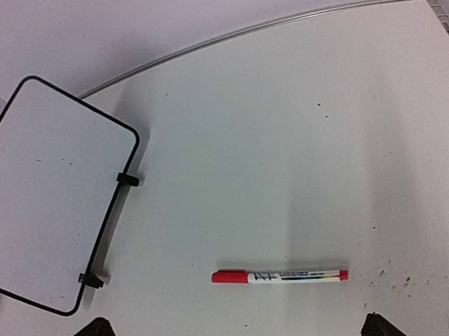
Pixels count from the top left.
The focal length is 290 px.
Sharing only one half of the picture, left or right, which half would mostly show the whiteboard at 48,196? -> left
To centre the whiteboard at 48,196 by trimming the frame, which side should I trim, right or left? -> right
